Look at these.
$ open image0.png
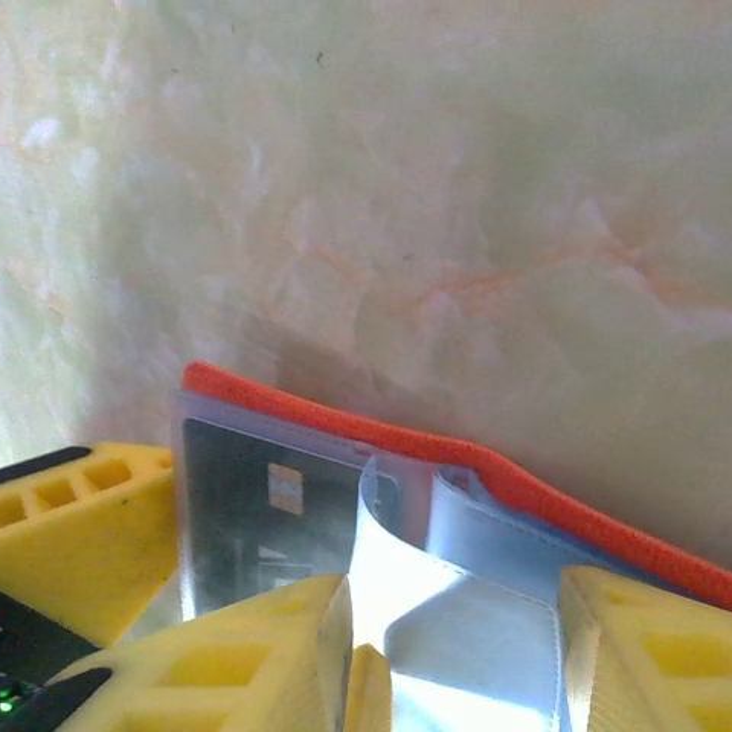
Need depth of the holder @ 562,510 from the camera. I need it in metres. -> About 0.102 meters
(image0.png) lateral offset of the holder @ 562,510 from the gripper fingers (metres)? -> Right 0.019 meters
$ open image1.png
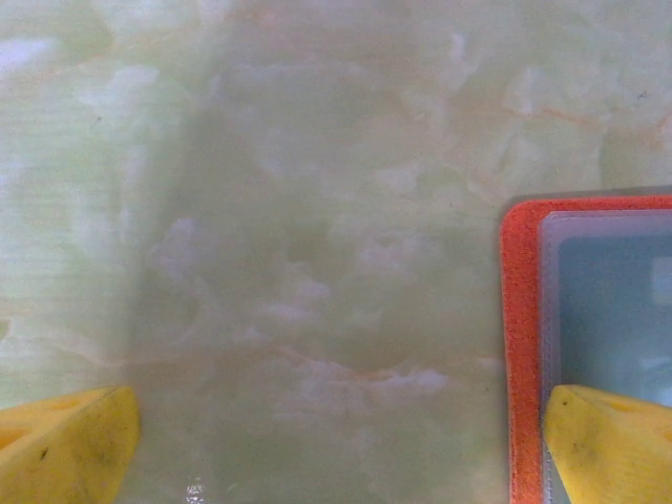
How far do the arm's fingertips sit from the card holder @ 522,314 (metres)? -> About 0.046 meters
